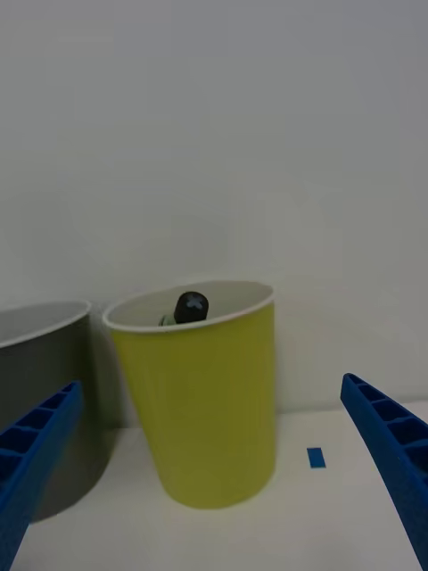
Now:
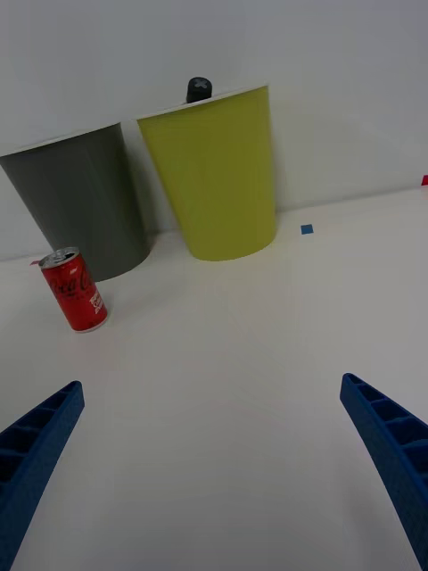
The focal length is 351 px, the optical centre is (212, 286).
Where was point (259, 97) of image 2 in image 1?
[263, 317]
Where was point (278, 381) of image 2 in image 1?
out of view
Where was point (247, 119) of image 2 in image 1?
[250, 343]
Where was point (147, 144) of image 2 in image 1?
[117, 353]
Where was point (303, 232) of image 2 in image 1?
[311, 464]
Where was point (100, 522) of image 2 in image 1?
out of view
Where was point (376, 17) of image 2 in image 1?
[385, 227]
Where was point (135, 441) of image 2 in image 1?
out of view
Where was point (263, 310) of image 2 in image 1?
out of view
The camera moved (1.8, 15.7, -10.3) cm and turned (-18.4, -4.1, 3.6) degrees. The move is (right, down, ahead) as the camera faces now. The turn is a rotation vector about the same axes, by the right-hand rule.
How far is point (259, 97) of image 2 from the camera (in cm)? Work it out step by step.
Same point in image 1: (263, 317)
Lens distortion: small
Corrected for the turn = (263, 317) rotated by (18.4, 4.1, -3.6) degrees = (289, 198)
Disparity in y = 198 - 97 = 101 px
Pixels from centre = 198 - 286 = -88 px
Depth = (focal length × move down - pixels from centre × move ahead) / disparity = (351 × 15.7 - (-88) × (-10.3)) / 101 = (5510.7 - 906.4) / 101 = 4604.3 / 101 = 45.6 cm
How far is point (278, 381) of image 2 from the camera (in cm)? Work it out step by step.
Same point in image 1: out of view, so can't triangulate
Depth ≈ 32.4 cm
